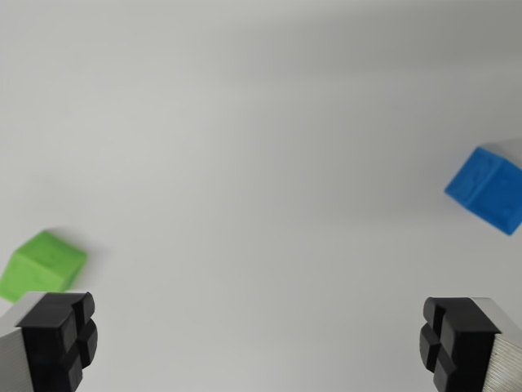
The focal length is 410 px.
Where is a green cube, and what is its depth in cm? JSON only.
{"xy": [41, 265], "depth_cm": 40.9}
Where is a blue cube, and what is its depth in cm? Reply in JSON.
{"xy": [488, 189], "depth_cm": 36.9}
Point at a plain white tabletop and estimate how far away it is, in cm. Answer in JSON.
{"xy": [261, 163], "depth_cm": 42.0}
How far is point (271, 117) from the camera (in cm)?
40.6
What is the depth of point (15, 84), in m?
0.403
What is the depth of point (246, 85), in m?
0.397
